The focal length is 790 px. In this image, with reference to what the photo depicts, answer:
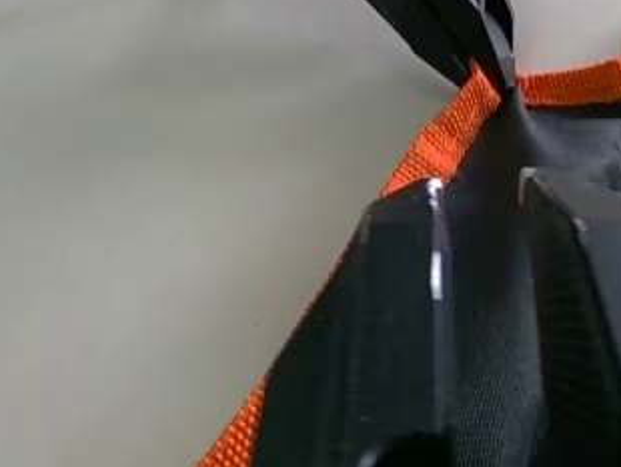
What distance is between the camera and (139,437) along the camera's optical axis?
15.0cm

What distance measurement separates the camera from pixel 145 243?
0.585 ft

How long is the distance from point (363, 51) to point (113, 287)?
0.272 feet

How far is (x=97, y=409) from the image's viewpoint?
15.6 centimetres

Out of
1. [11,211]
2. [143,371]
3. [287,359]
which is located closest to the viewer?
[287,359]

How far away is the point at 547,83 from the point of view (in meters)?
0.178

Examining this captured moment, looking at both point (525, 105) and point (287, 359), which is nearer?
point (287, 359)

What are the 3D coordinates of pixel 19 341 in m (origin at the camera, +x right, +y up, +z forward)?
(-0.058, -0.021, 0.170)

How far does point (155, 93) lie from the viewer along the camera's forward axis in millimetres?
209

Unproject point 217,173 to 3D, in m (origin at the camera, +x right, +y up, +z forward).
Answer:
(-0.021, 0.014, 0.185)

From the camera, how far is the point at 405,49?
0.195 m

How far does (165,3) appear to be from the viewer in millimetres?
233

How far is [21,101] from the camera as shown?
219 mm

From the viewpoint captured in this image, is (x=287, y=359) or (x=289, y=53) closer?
(x=287, y=359)

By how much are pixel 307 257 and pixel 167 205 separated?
0.129ft

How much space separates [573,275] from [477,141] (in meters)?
0.104

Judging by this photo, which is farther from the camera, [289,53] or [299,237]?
[289,53]

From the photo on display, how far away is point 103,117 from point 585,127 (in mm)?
121

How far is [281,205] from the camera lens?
0.573ft

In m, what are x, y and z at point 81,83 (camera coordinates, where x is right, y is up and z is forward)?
(-0.062, 0.041, 0.218)

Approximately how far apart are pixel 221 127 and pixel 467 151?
61mm

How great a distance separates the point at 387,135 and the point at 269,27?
0.187ft

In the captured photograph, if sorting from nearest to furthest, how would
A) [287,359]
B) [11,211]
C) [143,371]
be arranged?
1. [287,359]
2. [143,371]
3. [11,211]
